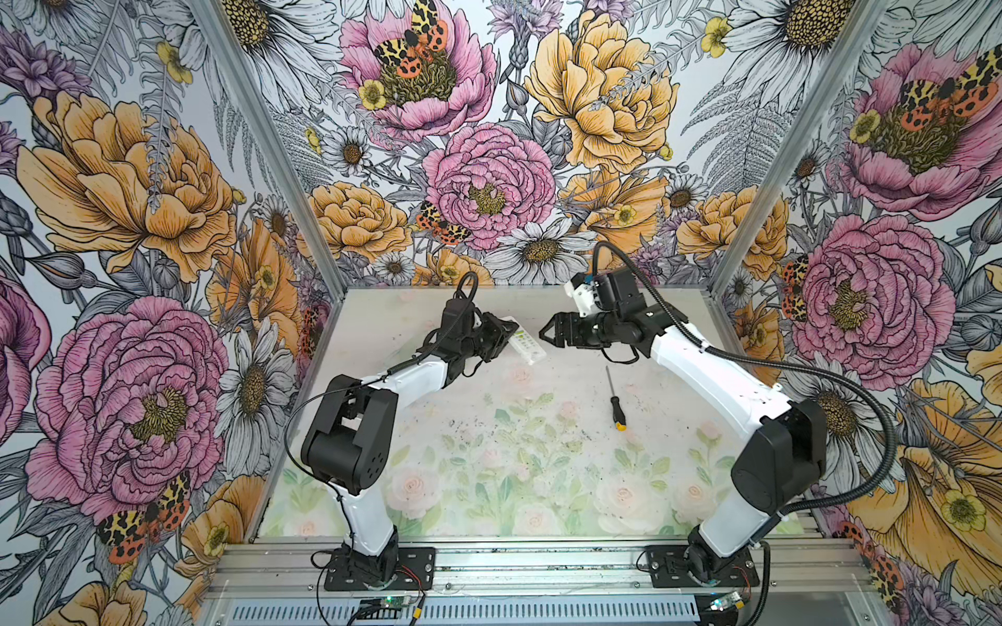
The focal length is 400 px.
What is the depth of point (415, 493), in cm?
84.7
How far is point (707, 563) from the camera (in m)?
0.66
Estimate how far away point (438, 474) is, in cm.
86.7
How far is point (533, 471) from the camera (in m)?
0.88
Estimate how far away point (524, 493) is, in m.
0.85
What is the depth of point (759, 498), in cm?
48.4
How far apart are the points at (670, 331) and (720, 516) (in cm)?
29.7
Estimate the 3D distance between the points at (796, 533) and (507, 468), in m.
0.60
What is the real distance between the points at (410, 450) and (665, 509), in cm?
56.6
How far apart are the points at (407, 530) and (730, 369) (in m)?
0.68
